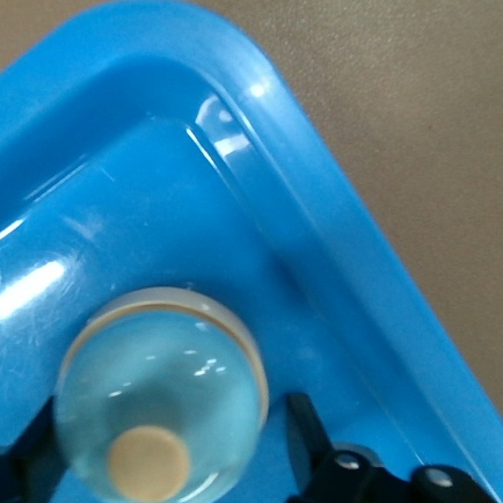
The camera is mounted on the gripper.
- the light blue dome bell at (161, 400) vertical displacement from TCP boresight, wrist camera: Up 2.7 cm
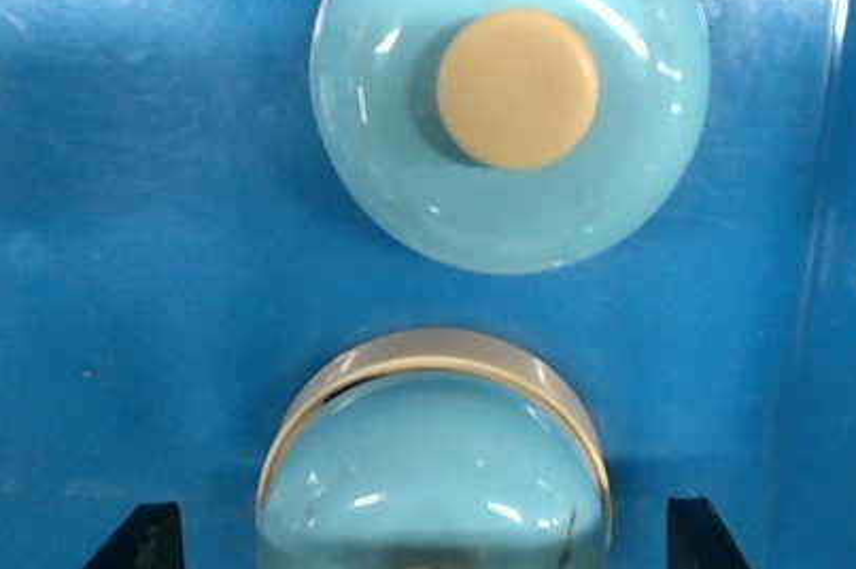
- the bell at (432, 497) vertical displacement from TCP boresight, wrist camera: Up 2.2 cm
